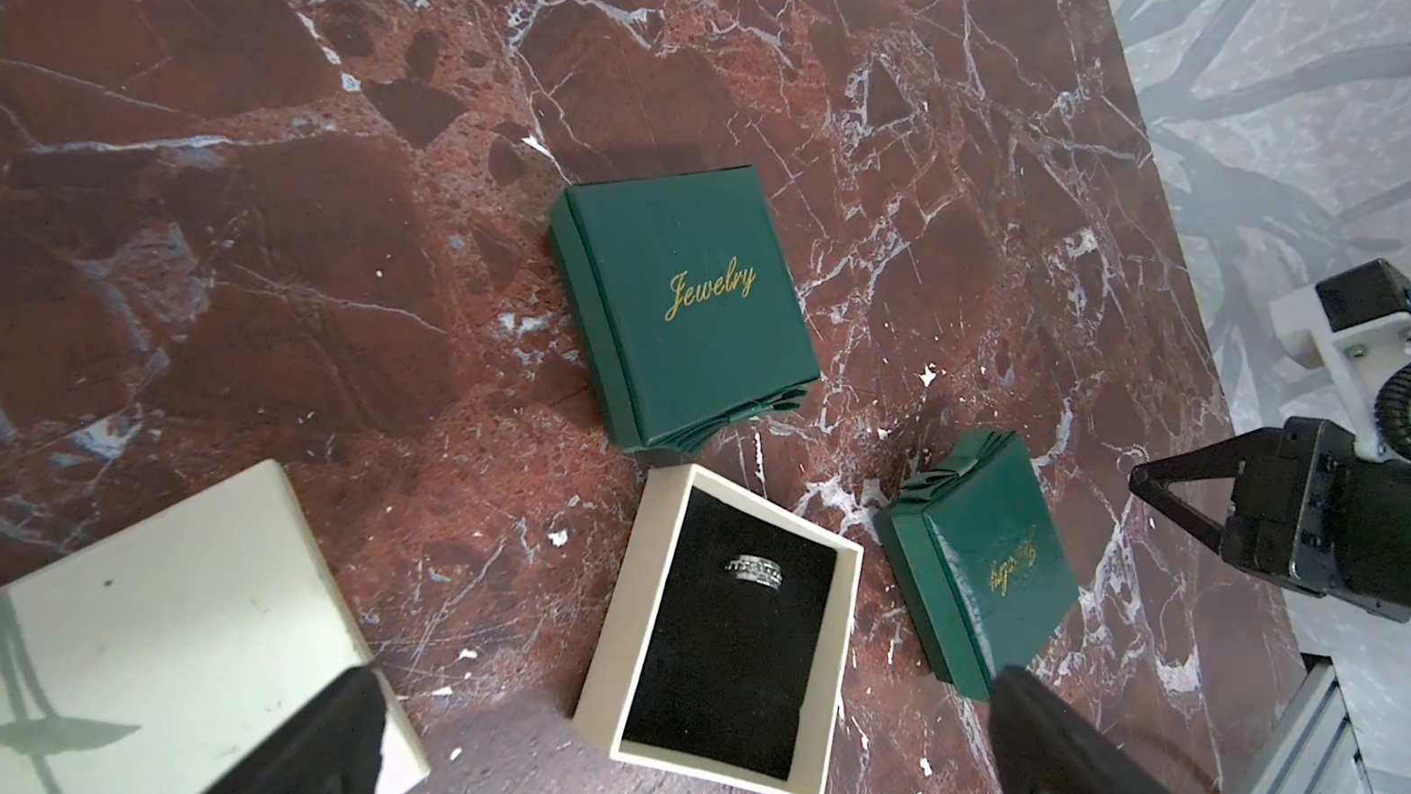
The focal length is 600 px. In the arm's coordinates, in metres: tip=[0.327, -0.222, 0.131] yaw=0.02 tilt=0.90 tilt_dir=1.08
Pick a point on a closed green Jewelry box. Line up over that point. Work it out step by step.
Closed green Jewelry box: pixel (686, 299)
Going straight down, the gripper lands at: (495, 624)
Error right in the picture ≈ 0.047 m
Error up in the picture ≈ 0.100 m
Picture right, in the arm's axes = (cos(yaw), sin(yaw)) = (cos(0.02), sin(0.02)) = (1.000, 0.020)
Picture up, in the arm's axes = (-sin(yaw), cos(yaw)) = (-0.020, 1.000)
Move = error right × picture right + error up × picture up = 0.047 × (1.000, 0.020) + 0.100 × (-0.020, 1.000) = (0.045, 0.101) m
New position = tip + move = (0.327, -0.222) + (0.045, 0.101) = (0.372, -0.121) m
Length of the move = √(0.045² + 0.101²) = 0.111 m
Lined up already (within 0.02 m)? 0.111 ≥ 0.02, so no
